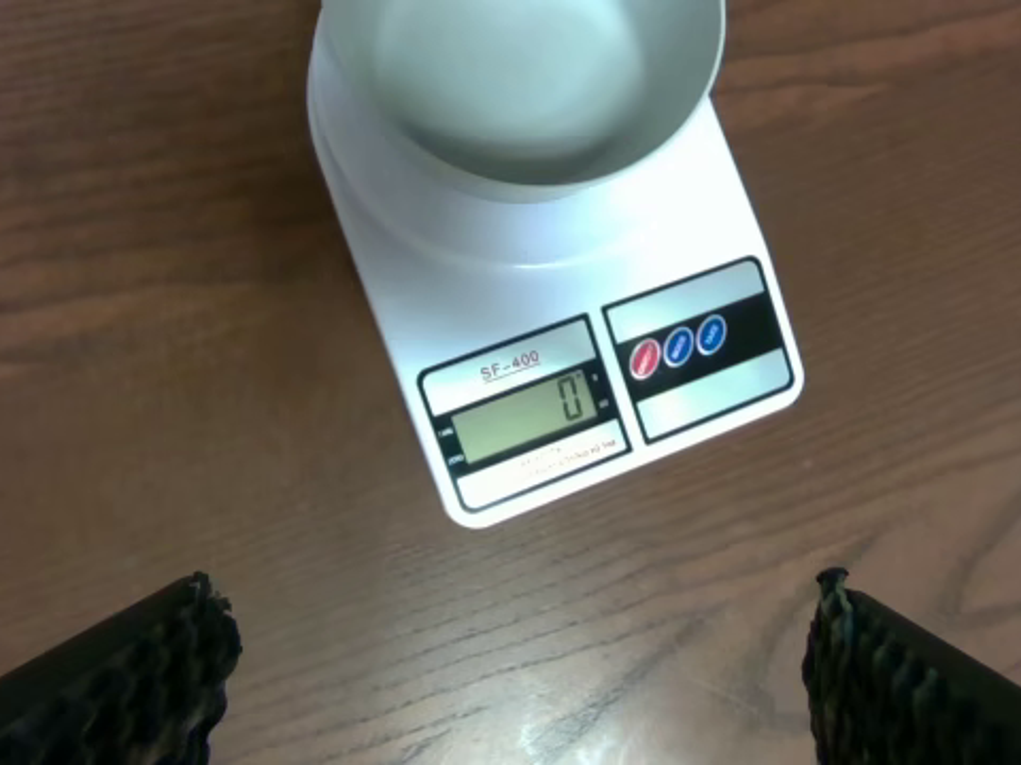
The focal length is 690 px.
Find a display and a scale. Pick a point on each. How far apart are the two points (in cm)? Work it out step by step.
Display: at (500, 426), depth ≈ 25.3 cm
Scale: at (579, 311), depth ≈ 25.8 cm
Offset across the image ≈ 5.1 cm
Depth offset = 25.8 - 25.3 = 0.5 cm
Straight-line distance = √(offset across the image² + depth offset²) = √(5.1² + 0.5²) = 5.1 cm
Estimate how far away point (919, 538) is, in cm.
29.6
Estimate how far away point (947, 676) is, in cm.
7.0
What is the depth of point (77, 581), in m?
0.24
